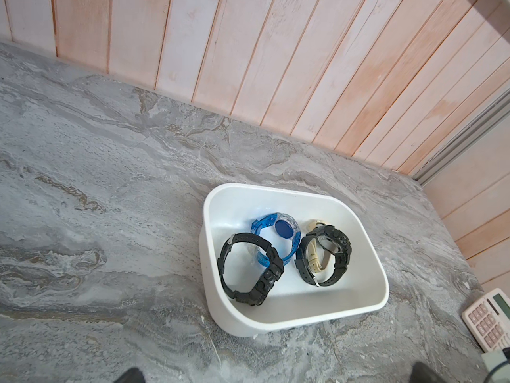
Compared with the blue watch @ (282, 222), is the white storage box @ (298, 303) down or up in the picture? Down.
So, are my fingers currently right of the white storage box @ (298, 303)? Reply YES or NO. NO.
